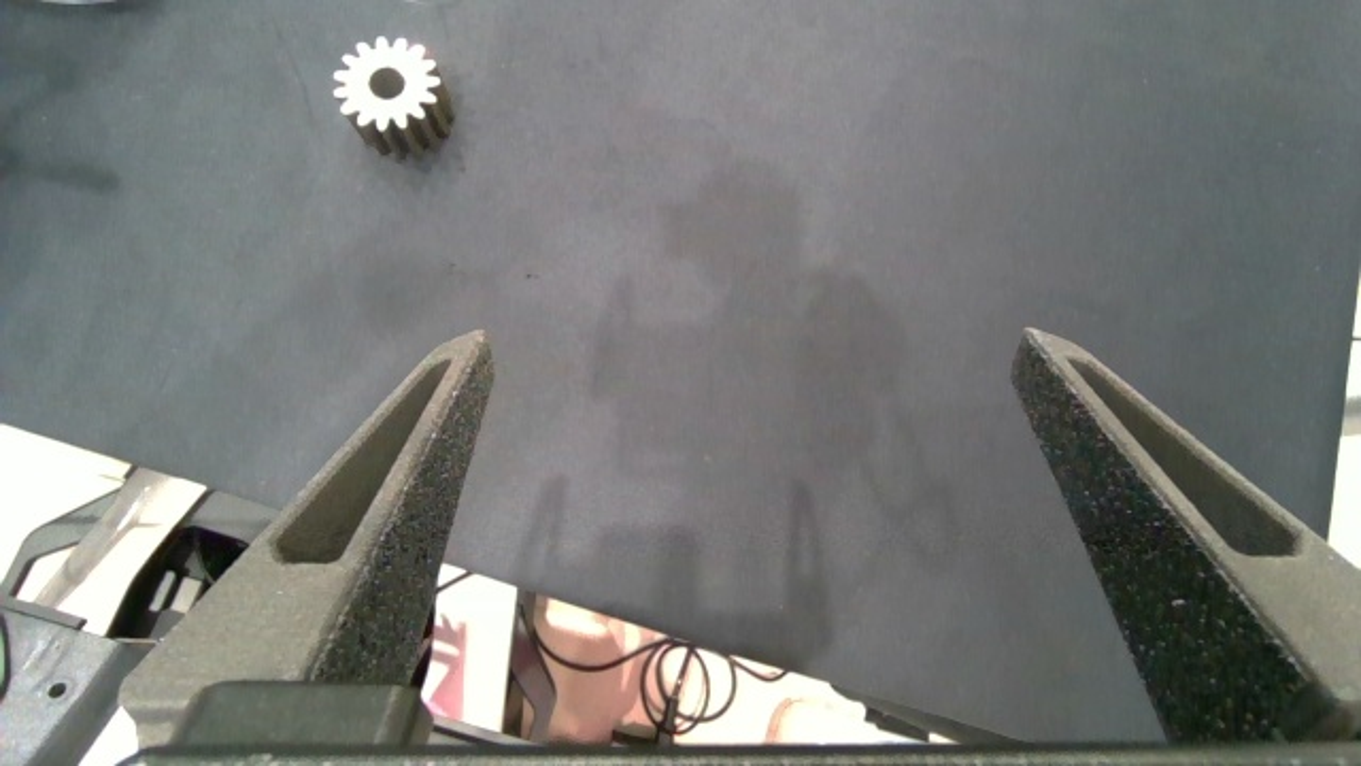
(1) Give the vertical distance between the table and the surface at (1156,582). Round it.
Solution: Approx. 21 centimeters.
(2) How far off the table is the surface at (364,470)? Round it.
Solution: Approx. 20 centimeters.
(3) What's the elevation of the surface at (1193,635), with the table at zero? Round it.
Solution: Approx. 21 centimeters.
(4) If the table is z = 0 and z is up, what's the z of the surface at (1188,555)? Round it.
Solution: Approx. 21 centimeters.
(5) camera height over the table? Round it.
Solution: Approx. 29 centimeters.
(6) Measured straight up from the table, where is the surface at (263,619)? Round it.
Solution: Approx. 21 centimeters.
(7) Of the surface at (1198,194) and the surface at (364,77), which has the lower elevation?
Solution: The surface at (1198,194).
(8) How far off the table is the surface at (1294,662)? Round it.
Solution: Approx. 23 centimeters.
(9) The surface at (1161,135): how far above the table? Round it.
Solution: Approx. 0 centimeters.
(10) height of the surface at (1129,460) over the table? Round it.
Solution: Approx. 20 centimeters.
